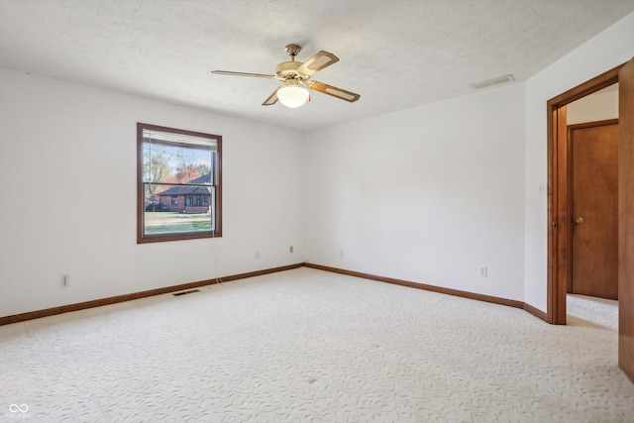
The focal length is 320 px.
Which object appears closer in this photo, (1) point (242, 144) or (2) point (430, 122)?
(2) point (430, 122)

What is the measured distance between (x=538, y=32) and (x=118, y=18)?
3.14 m

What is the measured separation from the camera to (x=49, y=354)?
2.53 metres

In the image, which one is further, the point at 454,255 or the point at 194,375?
the point at 454,255

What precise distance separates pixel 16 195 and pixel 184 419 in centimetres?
299

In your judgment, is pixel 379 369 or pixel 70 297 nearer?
pixel 379 369

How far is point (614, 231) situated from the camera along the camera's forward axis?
400 centimetres

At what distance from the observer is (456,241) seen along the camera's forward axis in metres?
4.12

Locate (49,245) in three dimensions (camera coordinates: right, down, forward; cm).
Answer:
(-284, 36, 340)

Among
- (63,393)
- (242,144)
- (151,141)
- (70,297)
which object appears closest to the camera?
(63,393)

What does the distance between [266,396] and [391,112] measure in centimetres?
404

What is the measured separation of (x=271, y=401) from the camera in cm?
193

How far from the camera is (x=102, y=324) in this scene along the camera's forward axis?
3.16 metres

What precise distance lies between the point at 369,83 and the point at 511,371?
117 inches

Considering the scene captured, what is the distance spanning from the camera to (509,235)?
3.69 metres

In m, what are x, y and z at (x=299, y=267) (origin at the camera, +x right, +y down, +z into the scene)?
(-0.32, 1.04, 5.93)

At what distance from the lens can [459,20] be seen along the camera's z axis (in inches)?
92.0

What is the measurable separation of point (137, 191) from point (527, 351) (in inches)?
174

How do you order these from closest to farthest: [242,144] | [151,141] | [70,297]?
[70,297] → [151,141] → [242,144]

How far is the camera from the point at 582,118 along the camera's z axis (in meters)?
4.19

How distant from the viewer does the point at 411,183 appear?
455 centimetres

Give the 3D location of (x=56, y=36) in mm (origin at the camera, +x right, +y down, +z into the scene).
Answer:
(-2044, -1378, 2527)

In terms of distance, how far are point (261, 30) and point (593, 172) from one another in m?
4.44
